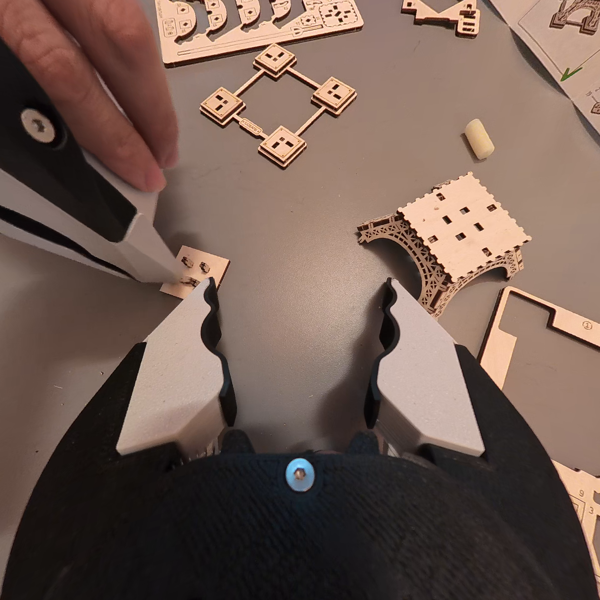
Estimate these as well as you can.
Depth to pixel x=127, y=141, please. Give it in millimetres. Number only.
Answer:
85
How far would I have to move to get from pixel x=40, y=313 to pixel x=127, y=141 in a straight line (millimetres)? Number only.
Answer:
133
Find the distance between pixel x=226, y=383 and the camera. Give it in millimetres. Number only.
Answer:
73
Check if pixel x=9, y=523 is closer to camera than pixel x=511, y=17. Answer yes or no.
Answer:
Yes.
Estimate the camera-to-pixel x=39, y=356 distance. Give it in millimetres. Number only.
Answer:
144
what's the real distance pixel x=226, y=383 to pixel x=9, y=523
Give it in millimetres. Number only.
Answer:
156
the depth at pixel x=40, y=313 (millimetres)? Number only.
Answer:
151
